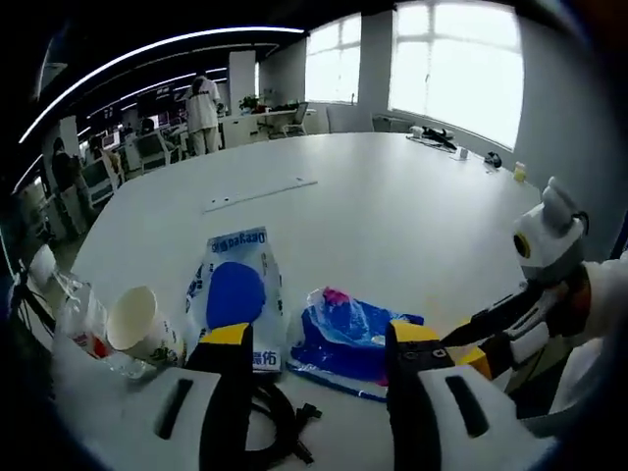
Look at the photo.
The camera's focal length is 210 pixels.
Measured point to point, the thin strip at (x=260, y=194) and point (x=303, y=278) are 27.1 cm apart.
Measured point to point, the blue tissue pack at (x=345, y=332) and the white table at (x=392, y=196) are 37.4 cm apart.
Measured point to point, point (x=363, y=319) and point (x=357, y=284) are 6.1 cm apart.
Measured point to point, point (x=295, y=390) and point (x=213, y=241) are 24.4 cm apart.
Measured point to point, point (x=369, y=219) and point (x=303, y=123) are 317.0 cm apart.
